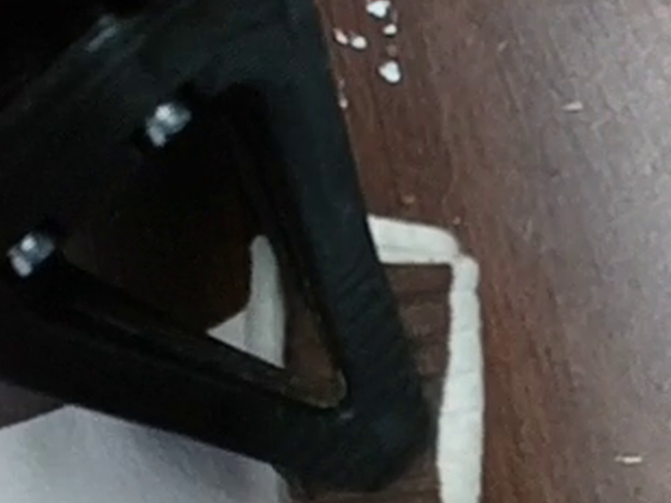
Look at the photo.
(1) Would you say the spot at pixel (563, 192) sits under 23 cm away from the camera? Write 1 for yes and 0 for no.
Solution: 1
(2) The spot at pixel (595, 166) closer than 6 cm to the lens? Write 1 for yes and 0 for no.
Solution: 0
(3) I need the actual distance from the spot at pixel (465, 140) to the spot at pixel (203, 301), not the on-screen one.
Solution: Approx. 5.8 cm.
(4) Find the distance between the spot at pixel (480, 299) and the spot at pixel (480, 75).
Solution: Approx. 4.3 cm.
